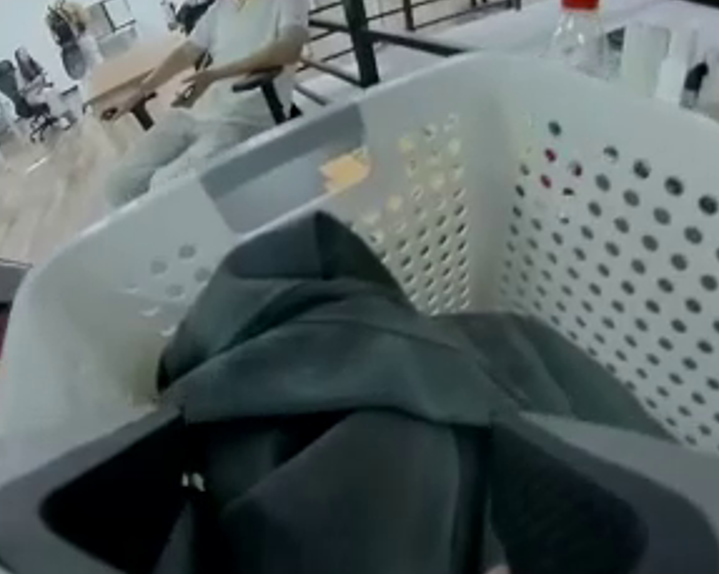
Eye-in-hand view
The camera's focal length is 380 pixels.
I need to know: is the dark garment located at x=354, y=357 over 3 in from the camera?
Yes.
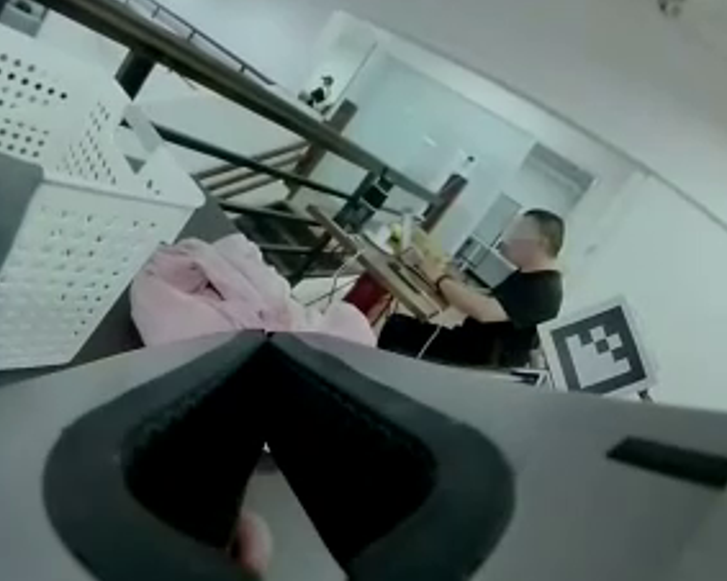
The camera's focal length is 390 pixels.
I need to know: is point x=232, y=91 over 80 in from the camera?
No.
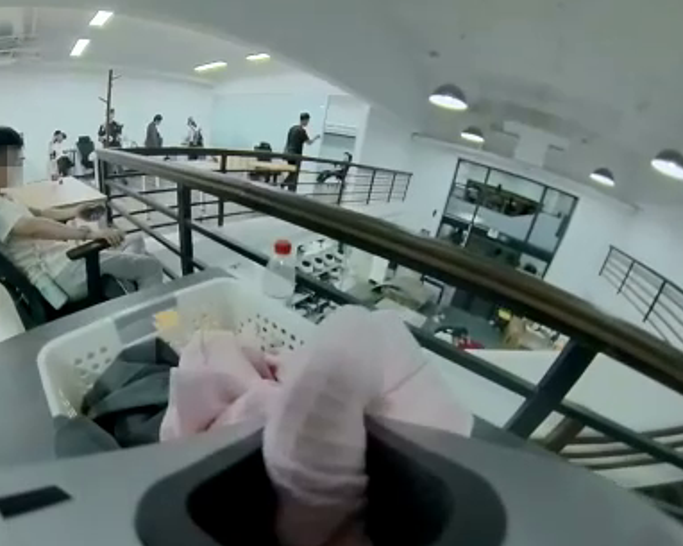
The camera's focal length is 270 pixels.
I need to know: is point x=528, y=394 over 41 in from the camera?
No.
